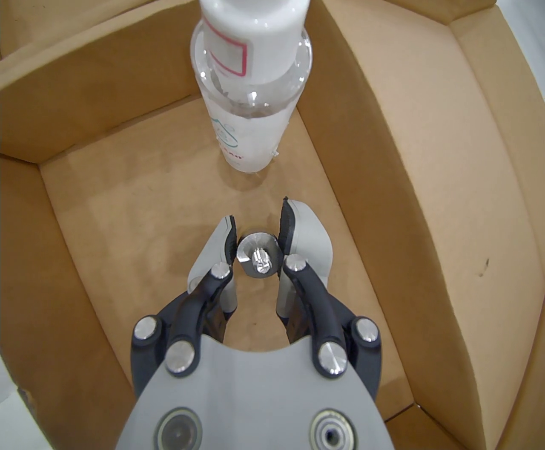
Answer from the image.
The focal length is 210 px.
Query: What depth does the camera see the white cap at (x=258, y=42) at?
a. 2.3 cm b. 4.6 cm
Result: b. 4.6 cm
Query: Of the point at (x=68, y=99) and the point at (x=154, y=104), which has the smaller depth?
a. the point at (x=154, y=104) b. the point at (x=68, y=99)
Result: b. the point at (x=68, y=99)
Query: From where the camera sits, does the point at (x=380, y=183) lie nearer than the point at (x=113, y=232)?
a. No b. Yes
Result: b. Yes
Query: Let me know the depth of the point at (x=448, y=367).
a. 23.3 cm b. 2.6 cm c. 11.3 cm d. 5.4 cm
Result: c. 11.3 cm
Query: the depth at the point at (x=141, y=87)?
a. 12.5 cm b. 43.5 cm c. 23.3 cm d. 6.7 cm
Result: a. 12.5 cm
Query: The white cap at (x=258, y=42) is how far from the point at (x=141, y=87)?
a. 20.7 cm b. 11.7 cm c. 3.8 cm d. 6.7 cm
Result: b. 11.7 cm
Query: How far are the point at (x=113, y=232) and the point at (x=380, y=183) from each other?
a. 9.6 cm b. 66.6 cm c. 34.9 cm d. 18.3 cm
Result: d. 18.3 cm
